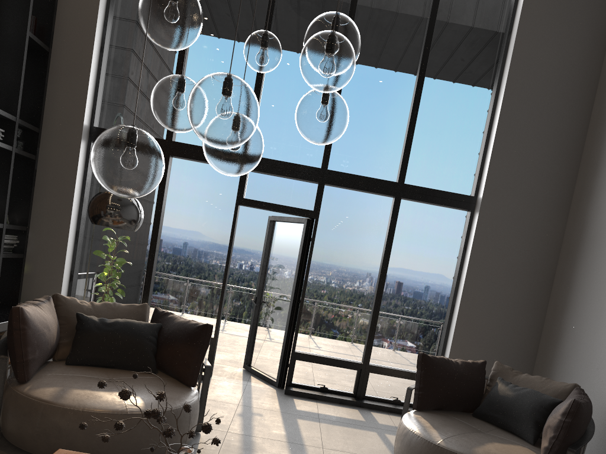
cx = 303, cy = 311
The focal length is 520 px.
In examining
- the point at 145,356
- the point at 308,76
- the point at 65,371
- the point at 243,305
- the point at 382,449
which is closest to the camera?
the point at 308,76

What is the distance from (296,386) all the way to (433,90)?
3635 mm

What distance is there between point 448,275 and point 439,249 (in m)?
0.31

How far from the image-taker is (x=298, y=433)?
4563 mm

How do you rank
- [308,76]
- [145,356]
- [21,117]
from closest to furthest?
1. [308,76]
2. [145,356]
3. [21,117]

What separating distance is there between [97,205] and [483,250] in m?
4.08

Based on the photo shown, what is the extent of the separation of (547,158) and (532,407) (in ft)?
9.46

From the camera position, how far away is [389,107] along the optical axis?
5697 millimetres

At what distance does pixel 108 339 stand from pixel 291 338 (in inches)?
93.8

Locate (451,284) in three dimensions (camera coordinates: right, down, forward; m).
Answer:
(1.69, -0.30, 5.90)

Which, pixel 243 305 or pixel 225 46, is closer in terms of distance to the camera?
pixel 225 46

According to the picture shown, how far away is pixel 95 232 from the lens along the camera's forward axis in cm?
581

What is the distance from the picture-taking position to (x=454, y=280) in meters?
5.88

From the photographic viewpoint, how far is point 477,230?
5574 mm

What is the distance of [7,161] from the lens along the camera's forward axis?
16.3ft

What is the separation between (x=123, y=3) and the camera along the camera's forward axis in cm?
556

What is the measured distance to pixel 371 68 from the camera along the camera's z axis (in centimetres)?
565

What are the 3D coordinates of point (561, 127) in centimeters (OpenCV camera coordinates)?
(273, -194, 547)

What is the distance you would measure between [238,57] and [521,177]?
3319 millimetres

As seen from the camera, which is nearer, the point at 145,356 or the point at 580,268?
the point at 145,356

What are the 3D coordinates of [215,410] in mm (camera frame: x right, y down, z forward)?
(-810, 916, 4772)

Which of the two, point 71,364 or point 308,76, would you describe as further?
point 71,364

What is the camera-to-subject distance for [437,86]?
5.68 m
